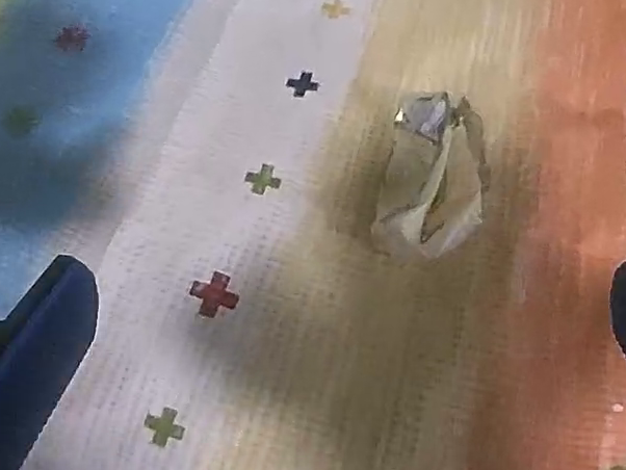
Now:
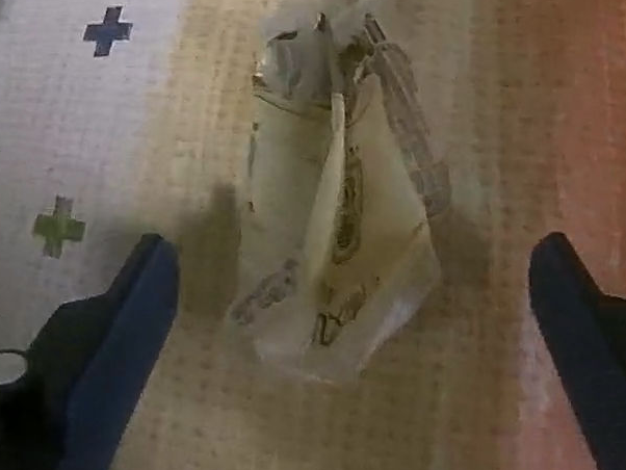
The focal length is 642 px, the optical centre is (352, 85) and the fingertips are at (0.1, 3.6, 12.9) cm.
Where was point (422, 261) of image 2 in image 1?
[472, 215]
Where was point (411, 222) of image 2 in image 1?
[472, 196]
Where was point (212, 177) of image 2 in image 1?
[361, 169]
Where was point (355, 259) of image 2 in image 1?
[444, 206]
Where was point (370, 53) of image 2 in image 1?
[463, 115]
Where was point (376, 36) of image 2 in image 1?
[467, 108]
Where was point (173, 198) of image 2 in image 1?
[337, 176]
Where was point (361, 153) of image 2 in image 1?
[454, 158]
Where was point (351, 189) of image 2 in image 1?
[445, 177]
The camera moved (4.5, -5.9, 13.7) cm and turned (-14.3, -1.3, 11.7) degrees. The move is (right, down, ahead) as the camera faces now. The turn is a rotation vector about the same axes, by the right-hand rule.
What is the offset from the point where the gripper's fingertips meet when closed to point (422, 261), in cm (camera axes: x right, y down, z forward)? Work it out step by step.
In image 1: (472, 215)
Lens distortion: small
Corrected for the turn = (472, 215) rotated by (14.3, 1.3, -11.7) degrees = (493, 26)
Disparity in y = 26 - 261 = -235 px
Pixels from centre = 26 - 85 = -59 px
Depth = (focal length * move down - pixels from centre * move ahead) / disparity = (642 * (-5.9) - (-59) * 13.7) / (-235) = (-3787.8 - (-808.3)) / (-235) = -2979.5 / (-235) = 12.7 cm
Right of the camera = (x - centre x) * depth / focal length = (422 - 352) * 12.7 / 642 = 1.4 cm
Down from the camera = (y - centre y) * depth / focal length = (261 - 85) * 12.7 / 642 = 3.5 cm
Offset = (right, down, depth) - fingertips = (1.4, 3.5, 12.7) - (0.1, 3.6, 12.9) = (1.3, -0.1, -0.2) cm
Between the fingers? yes
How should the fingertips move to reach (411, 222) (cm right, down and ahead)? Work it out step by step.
In image 1: (472, 196)
Lens distortion: small
Corrected for the turn = (472, 196) rotated by (14.3, 1.3, -11.7) degrees = (490, 8)
Disparity in y = 8 - 222 = -214 px
Pixels from centre = 8 - 85 = -77 px
Depth = (focal length * move down - pixels from centre * move ahead) / disparity = (642 * (-5.9) - (-77) * 13.7) / (-214) = (-3787.8 - (-1054.9)) / (-214) = -2732.9 / (-214) = 12.8 cm
Right of the camera = (x - centre x) * depth / focal length = (411 - 352) * 12.8 / 642 = 1.2 cm
Down from the camera = (y - centre y) * depth / focal length = (222 - 85) * 12.8 / 642 = 2.7 cm
Offset = (right, down, depth) - fingertips = (1.2, 2.7, 12.8) - (0.1, 3.6, 12.9) = (1.1, -0.9, -0.1) cm
Between the fingers? yes
